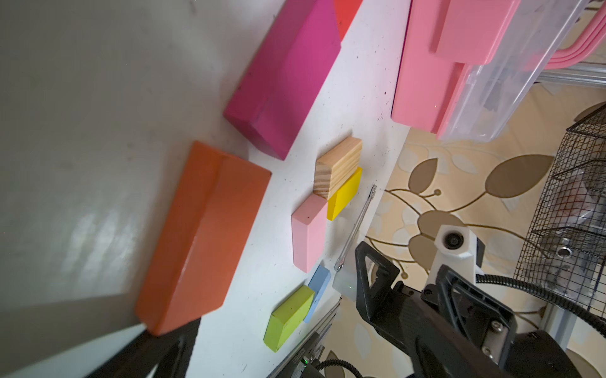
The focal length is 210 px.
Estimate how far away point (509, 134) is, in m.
0.519
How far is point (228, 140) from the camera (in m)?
0.082
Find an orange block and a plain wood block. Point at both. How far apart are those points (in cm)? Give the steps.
Orange block: at (222, 188), depth ≈ 6.7 cm
Plain wood block: at (337, 163), depth ≈ 15.5 cm
Offset in the image plane ≈ 5.5 cm
Depth offset = 15.5 - 6.7 = 8.8 cm
Straight-line distance = √(offset in the image plane² + depth offset²) = √(5.5² + 8.8²) = 10.4 cm
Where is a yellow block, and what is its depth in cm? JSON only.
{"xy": [341, 197], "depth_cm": 19.1}
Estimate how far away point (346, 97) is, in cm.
16.0
